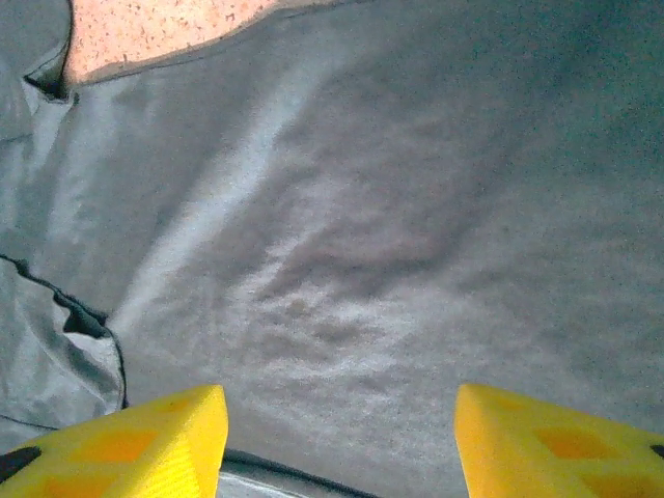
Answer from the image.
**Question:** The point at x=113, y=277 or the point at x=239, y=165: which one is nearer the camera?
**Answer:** the point at x=239, y=165

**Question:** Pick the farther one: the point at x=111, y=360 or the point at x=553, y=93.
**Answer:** the point at x=111, y=360

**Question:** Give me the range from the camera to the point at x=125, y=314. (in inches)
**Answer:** 11.7 inches

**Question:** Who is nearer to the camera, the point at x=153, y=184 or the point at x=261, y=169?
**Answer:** the point at x=261, y=169

